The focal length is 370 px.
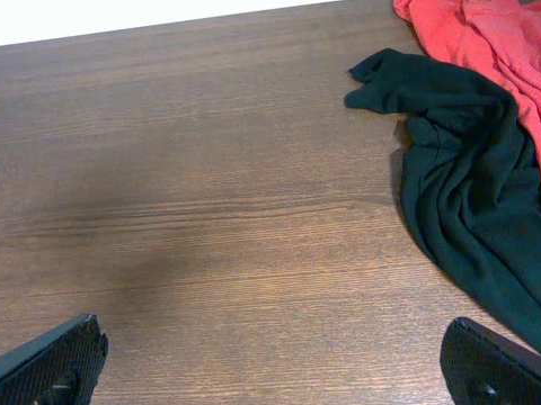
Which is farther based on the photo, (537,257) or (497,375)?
(537,257)

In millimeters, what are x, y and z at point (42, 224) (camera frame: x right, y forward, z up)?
(-277, 443, -27)

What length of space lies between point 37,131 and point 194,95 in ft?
0.771

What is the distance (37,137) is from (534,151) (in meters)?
0.636

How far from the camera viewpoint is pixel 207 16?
645 mm

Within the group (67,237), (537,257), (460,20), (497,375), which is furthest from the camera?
(460,20)

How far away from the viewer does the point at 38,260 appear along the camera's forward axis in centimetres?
41.6

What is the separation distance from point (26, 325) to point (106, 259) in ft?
0.328

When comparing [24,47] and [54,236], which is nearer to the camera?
[54,236]

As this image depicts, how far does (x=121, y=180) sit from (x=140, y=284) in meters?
0.149

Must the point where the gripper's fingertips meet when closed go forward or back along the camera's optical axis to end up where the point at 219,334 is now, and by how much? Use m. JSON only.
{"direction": "forward", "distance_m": 0.259}

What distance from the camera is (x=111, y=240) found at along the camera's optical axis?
0.422 m

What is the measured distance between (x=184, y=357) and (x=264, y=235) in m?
0.146

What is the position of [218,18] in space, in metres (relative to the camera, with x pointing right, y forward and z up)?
(-0.092, 0.641, 0.325)

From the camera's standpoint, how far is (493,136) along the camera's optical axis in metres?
0.385

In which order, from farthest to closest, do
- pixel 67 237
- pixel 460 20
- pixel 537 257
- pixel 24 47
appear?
1. pixel 24 47
2. pixel 460 20
3. pixel 67 237
4. pixel 537 257

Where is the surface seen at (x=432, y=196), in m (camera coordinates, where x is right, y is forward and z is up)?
(0.171, 0.384, 0.007)

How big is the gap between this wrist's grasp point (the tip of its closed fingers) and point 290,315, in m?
0.273

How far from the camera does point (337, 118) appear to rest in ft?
1.602

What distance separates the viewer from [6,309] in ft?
1.275

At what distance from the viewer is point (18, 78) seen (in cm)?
60.5

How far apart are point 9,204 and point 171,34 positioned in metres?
0.374

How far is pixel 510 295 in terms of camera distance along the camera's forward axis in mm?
330

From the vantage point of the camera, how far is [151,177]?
465 millimetres

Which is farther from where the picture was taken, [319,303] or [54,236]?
[54,236]

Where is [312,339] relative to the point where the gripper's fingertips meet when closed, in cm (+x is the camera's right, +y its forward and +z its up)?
(4.0, 24.9, -9.4)

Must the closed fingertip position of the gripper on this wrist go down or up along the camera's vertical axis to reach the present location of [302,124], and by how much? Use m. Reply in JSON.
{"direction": "up", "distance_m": 0.139}
